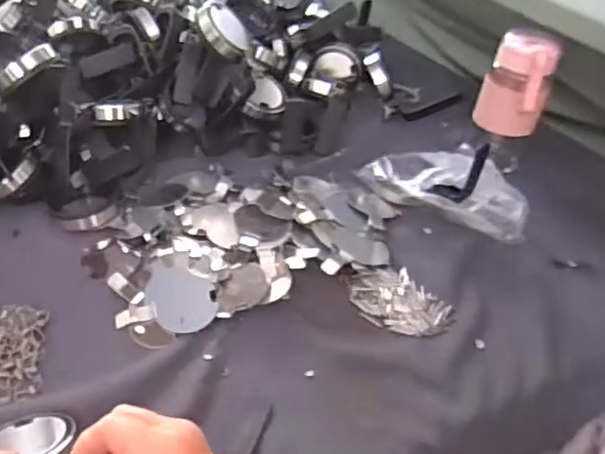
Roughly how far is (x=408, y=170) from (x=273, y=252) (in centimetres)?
21.1

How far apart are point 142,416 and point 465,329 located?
300mm

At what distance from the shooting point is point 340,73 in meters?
0.825

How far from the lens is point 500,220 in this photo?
653 mm

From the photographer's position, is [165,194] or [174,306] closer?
[174,306]

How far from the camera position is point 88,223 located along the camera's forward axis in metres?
0.589

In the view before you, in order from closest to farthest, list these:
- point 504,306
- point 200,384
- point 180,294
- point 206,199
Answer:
point 200,384 → point 180,294 → point 504,306 → point 206,199

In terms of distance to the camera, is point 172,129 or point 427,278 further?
point 172,129

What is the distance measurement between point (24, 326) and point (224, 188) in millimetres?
251

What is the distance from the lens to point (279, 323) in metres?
0.511

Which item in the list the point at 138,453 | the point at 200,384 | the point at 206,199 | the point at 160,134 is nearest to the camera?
the point at 138,453

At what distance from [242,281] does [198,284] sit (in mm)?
38

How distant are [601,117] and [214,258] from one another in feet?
1.704

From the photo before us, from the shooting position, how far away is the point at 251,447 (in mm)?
434

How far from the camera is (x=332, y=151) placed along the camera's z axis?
2.398 ft

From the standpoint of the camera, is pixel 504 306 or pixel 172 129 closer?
pixel 504 306

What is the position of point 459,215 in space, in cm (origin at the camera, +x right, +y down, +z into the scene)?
(15.1, -1.1, 64.7)

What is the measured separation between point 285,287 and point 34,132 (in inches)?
11.81

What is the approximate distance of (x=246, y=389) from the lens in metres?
0.468

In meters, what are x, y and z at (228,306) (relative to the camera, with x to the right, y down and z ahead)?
(-0.065, 0.068, 0.516)

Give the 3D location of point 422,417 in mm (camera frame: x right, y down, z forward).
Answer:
(83, 139, 464)

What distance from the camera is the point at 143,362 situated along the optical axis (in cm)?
47.6

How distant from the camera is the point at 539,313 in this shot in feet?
1.875
